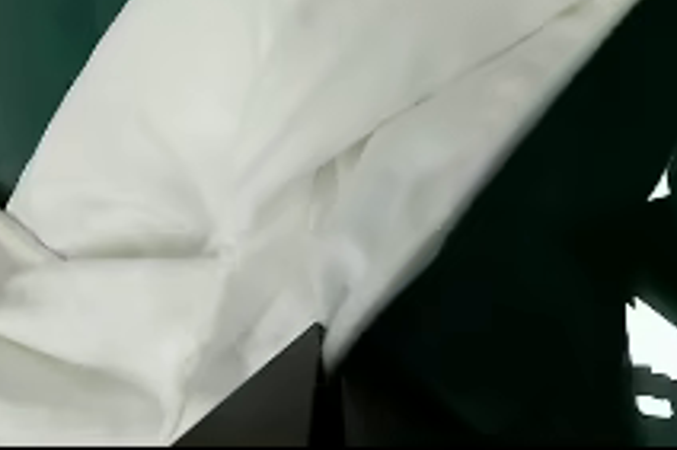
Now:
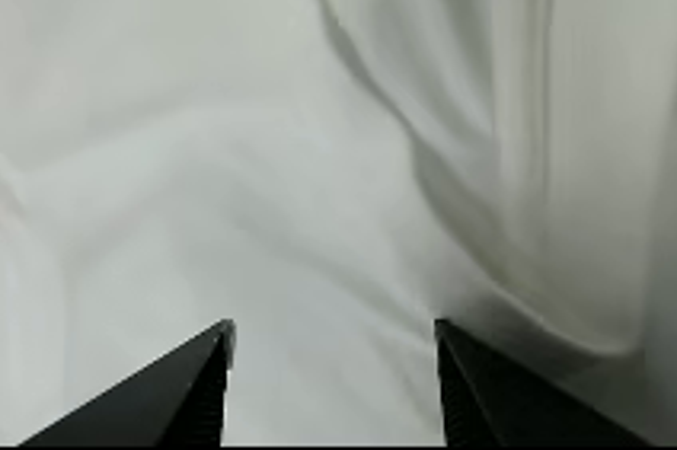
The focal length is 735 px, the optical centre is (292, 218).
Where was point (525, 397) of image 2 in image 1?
on the gripper
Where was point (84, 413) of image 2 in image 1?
on the gripper
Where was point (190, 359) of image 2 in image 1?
on the gripper
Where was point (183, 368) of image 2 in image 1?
on the gripper
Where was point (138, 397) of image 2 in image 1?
on the gripper
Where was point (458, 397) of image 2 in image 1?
on the gripper
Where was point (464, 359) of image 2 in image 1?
on the gripper
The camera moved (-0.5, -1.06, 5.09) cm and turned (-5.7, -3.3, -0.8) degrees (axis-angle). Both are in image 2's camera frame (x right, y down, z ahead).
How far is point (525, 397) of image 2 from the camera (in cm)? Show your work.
In image 1: it moves with the camera, so can't triangulate
Depth ≈ 11.8 cm
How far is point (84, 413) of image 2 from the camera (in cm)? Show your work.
In image 1: it moves with the camera, so can't triangulate
Depth ≈ 11.6 cm
